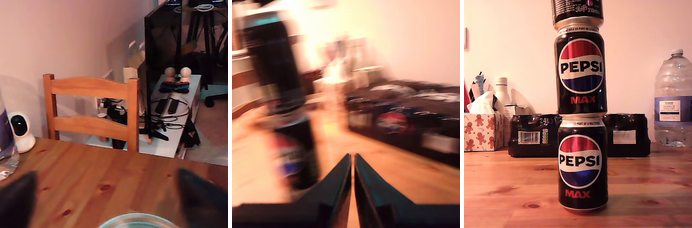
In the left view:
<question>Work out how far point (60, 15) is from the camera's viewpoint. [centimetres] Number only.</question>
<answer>108.9</answer>
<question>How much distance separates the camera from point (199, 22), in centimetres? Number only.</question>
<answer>277.7</answer>
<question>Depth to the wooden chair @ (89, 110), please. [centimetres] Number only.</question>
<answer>142.9</answer>
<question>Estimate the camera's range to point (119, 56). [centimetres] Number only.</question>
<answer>176.5</answer>
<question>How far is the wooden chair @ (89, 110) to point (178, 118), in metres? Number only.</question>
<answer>0.502</answer>
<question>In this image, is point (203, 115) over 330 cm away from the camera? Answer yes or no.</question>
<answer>No</answer>
